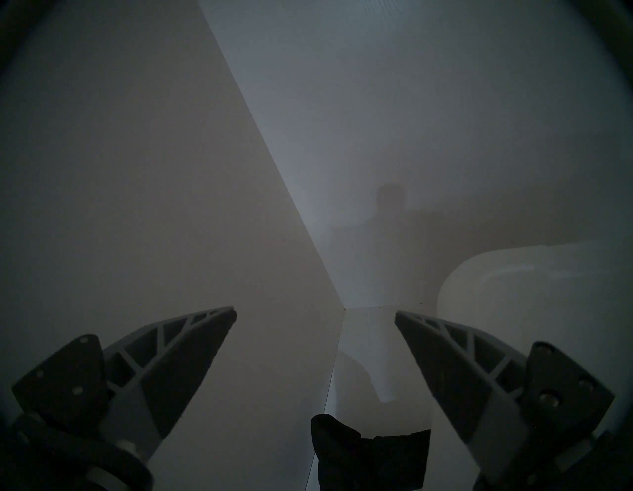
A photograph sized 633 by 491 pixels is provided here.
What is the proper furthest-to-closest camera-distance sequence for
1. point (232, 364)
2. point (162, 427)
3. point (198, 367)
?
point (232, 364)
point (198, 367)
point (162, 427)

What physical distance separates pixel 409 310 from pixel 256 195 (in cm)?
35.5

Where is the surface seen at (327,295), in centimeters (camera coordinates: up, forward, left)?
(-9.3, 43.2, -2.4)

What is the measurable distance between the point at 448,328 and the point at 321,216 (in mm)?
297

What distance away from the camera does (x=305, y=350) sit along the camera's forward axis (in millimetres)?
334

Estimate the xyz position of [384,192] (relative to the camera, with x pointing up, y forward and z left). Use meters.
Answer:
(0.071, 0.326, -0.096)

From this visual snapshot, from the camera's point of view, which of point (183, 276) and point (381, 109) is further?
point (381, 109)

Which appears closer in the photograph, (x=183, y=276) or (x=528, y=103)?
(x=183, y=276)

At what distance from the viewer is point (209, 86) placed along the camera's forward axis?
0.762 ft

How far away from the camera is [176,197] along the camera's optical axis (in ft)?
0.615

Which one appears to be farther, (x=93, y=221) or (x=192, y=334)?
(x=93, y=221)

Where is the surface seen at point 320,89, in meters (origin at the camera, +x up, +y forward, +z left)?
(0.178, 0.263, -0.007)

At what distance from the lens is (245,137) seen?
0.279 metres

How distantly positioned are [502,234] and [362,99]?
0.275m

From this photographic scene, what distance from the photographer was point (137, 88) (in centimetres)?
15.8

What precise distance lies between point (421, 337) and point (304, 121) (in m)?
0.280

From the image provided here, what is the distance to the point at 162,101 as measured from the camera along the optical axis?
0.180 metres

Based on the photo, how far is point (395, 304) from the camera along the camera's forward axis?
46.1 centimetres

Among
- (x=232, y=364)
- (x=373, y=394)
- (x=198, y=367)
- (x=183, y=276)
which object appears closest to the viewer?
(x=198, y=367)

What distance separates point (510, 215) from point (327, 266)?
0.291 m

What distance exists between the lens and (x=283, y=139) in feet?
1.011

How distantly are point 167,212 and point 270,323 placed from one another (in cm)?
16.5

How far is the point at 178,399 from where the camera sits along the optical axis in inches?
2.71
